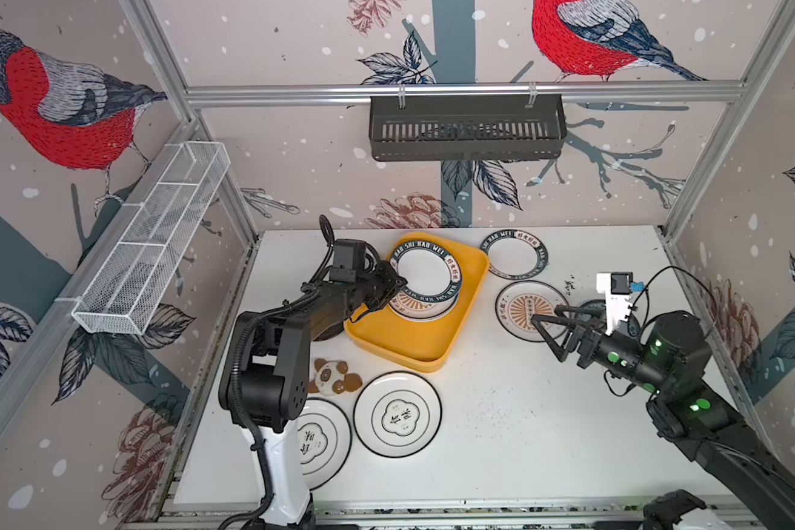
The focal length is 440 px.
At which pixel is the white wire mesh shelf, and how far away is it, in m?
(199, 166), 0.939 m
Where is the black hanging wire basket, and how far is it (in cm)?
(531, 126), 95.4 cm
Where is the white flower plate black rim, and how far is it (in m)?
(397, 414), 0.894 m
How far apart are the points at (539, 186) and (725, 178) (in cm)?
44.6
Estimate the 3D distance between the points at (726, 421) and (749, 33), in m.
0.767
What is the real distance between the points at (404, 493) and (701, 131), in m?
1.032
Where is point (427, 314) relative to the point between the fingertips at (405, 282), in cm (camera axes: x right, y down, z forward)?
5.0, 7.5, 1.5
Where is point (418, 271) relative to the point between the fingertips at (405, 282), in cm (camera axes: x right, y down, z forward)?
2.5, -2.5, 9.2
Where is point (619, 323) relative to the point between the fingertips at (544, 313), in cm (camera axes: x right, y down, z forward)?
9.5, 0.8, -6.5
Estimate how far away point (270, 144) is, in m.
1.056
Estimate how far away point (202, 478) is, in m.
0.831
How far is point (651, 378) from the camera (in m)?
0.606
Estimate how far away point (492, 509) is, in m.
0.808
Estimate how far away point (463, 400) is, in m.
0.914
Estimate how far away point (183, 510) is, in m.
0.810
